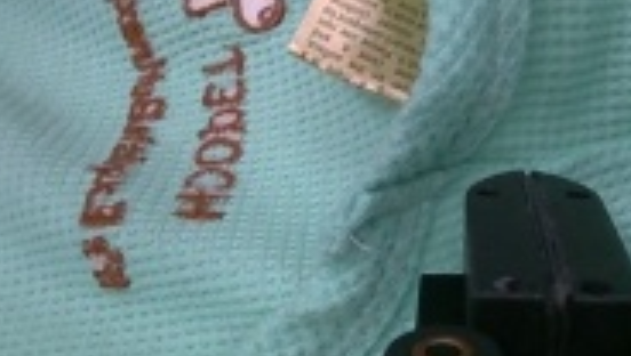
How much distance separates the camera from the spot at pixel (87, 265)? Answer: 0.133 metres.
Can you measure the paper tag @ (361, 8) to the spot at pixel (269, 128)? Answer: 0.028 metres.
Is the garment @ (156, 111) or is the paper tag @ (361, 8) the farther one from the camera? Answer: The garment.
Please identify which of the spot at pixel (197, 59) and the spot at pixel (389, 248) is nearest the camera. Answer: The spot at pixel (389, 248).
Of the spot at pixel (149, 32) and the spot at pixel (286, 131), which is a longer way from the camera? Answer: The spot at pixel (149, 32).
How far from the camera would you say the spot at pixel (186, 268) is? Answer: 0.124 metres.
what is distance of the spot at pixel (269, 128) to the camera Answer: 0.142 metres.
